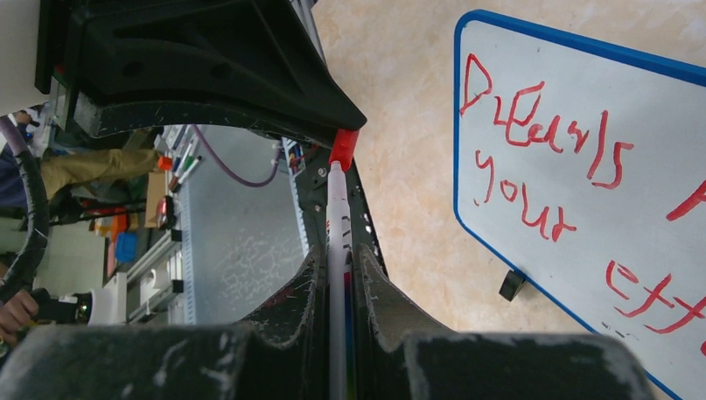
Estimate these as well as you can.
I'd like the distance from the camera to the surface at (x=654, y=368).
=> About 25.2 cm.
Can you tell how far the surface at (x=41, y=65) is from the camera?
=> About 13.1 cm.
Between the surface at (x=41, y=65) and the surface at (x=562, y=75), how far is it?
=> About 23.6 cm.
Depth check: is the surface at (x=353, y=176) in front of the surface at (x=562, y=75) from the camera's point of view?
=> No.
